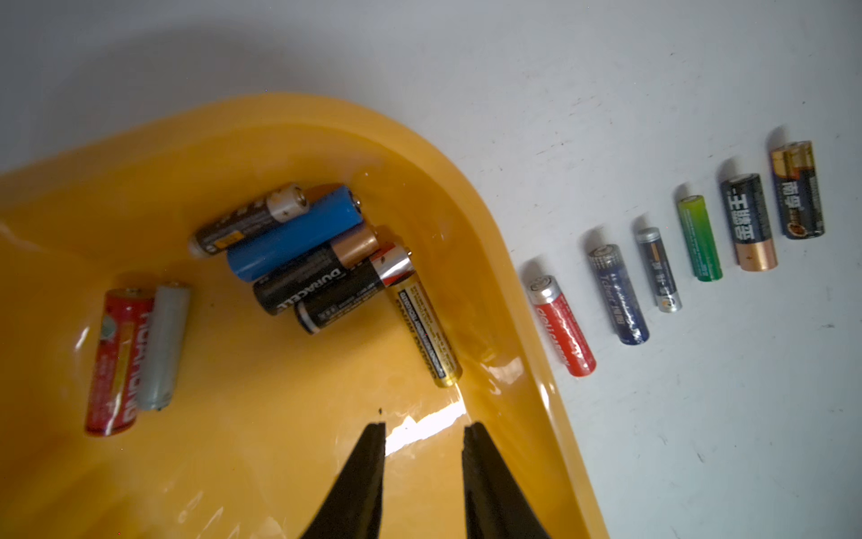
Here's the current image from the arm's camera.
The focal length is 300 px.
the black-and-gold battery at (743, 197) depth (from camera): 16 cm
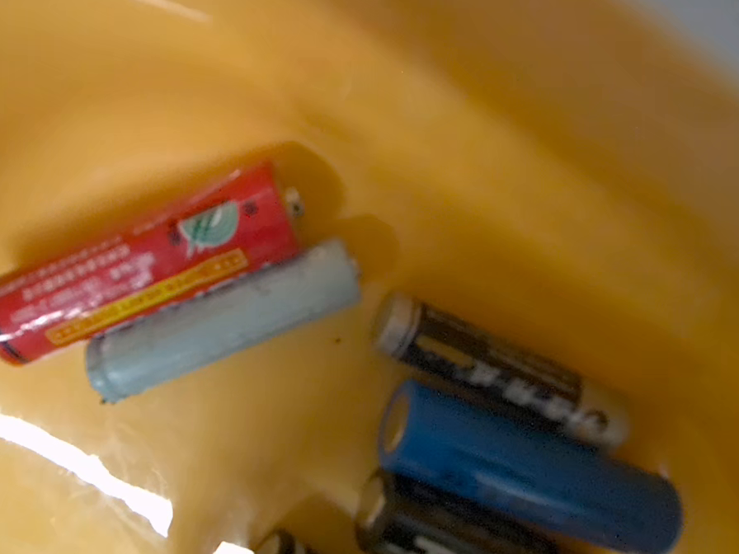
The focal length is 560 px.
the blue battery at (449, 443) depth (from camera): 8 cm
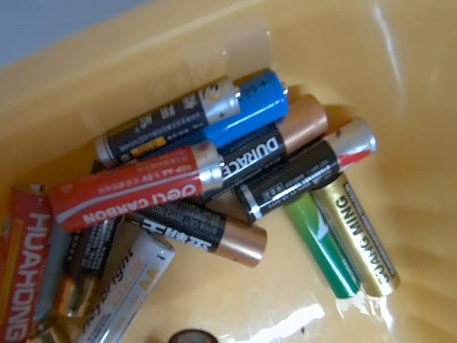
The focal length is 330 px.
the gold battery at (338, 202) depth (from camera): 11 cm
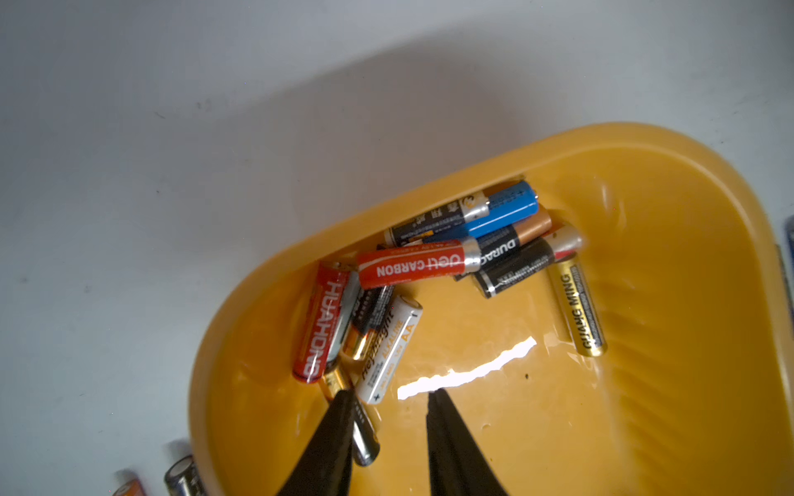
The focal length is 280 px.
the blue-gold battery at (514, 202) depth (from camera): 11 cm
